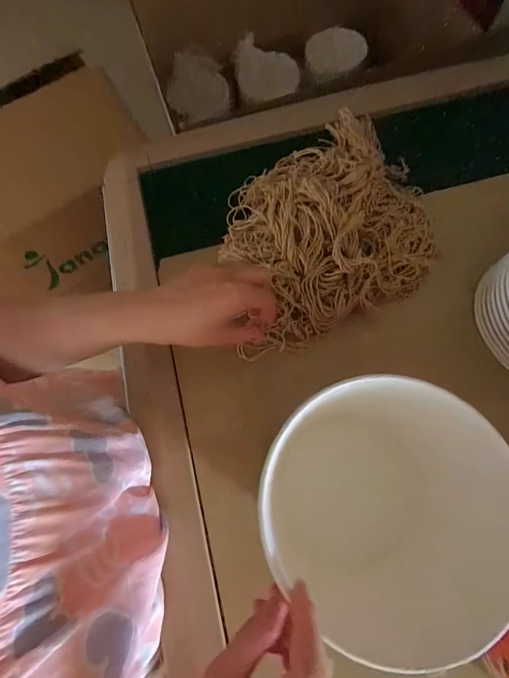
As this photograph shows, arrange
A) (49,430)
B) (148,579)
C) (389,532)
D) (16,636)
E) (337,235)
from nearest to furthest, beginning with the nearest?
(16,636) → (49,430) → (148,579) → (389,532) → (337,235)

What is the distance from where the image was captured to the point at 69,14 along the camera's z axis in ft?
0.954

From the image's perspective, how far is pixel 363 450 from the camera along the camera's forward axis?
13.03 inches

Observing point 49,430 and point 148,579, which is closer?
point 49,430

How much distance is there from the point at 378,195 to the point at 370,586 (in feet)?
1.260

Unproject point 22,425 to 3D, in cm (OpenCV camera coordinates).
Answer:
(-15.1, 5.6, 22.8)

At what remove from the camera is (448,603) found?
262mm

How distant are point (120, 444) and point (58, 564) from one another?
101 mm

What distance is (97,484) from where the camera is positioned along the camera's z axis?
0.264m

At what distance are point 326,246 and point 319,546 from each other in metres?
0.285

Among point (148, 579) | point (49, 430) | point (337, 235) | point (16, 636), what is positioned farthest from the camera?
point (337, 235)

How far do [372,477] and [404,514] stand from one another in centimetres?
3.9

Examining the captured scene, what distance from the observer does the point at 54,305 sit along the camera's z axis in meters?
0.305

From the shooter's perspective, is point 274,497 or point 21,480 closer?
point 21,480

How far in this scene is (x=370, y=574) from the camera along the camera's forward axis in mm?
290

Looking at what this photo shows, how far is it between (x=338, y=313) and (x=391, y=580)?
23.7 cm

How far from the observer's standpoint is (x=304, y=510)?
1.064 feet

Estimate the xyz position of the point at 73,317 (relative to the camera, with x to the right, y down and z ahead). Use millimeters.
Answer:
(-151, -18, 291)

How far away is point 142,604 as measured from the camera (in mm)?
264

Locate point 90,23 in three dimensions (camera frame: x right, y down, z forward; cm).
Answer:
(-14.3, -27.4, 30.4)

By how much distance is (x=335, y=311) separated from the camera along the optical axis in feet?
1.189

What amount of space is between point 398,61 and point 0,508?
61.2cm

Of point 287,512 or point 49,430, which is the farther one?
point 287,512
